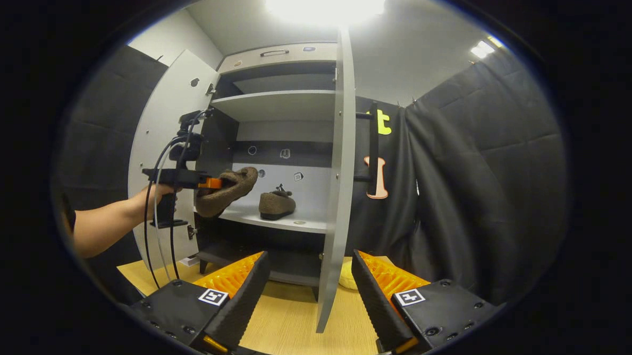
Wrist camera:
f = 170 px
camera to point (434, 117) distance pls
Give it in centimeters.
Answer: Somewhere near 90.4cm.
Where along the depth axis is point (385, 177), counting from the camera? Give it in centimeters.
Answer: It's roughly 117.3cm from the lens.
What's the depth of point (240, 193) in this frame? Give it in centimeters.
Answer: Around 43.0cm.
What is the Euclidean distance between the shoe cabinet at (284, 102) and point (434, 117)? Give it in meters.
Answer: Looks like 1.016m.
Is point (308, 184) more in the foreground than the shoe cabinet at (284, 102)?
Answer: Nope
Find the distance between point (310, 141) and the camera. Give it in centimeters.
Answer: It's 74.2cm away.
